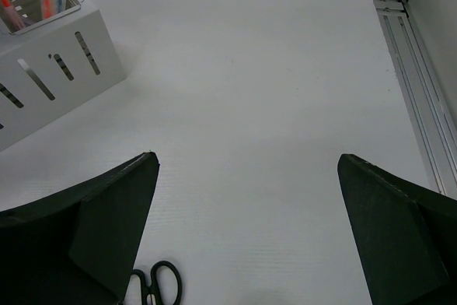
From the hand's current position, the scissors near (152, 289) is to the left.
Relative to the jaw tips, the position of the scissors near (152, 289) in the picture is lower.
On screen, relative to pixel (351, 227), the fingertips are higher.
